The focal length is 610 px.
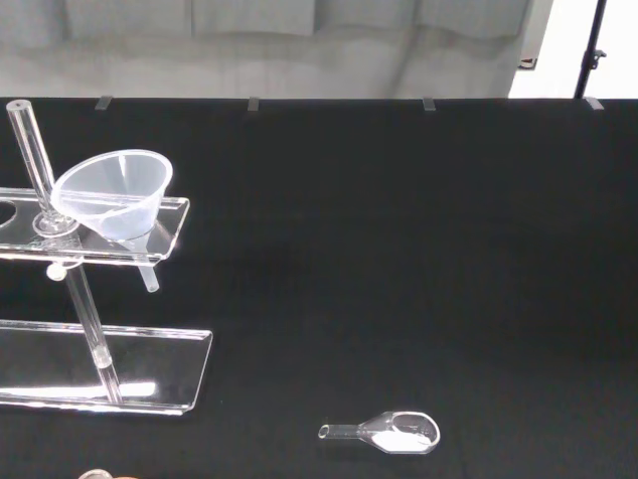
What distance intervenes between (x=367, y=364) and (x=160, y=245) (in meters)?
0.256

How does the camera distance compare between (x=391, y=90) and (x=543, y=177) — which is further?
(x=391, y=90)

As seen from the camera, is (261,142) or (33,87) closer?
(261,142)

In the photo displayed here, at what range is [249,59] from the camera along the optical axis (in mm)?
1319

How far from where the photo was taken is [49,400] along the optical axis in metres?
0.581

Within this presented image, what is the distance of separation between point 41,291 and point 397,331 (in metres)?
0.395

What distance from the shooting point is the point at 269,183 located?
2.813ft

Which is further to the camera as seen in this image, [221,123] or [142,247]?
[221,123]

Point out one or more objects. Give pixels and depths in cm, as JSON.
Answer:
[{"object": "funnel", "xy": [113, 195], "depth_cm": 48.9}, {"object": "stand", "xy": [98, 370], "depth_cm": 60.7}]

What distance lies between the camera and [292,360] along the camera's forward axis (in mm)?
622

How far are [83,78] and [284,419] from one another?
104.9cm

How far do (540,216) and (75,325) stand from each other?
58.2 centimetres

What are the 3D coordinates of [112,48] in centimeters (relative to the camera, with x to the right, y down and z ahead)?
(-42.9, -39.6, 129.0)

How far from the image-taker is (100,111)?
39.48 inches

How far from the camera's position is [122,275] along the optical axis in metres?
0.713

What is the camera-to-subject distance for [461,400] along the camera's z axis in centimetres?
59.1

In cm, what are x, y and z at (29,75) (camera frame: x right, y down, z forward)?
(-62.1, -35.2, 133.7)

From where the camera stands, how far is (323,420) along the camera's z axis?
0.571 meters
